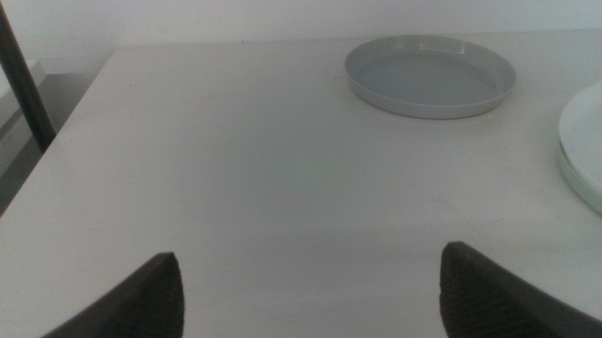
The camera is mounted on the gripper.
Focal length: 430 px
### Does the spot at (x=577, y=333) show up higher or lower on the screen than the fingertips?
Lower.

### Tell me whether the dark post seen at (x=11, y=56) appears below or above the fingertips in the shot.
Above.

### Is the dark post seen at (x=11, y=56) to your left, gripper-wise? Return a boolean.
True

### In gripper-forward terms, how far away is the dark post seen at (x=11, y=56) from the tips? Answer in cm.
26.9 cm.

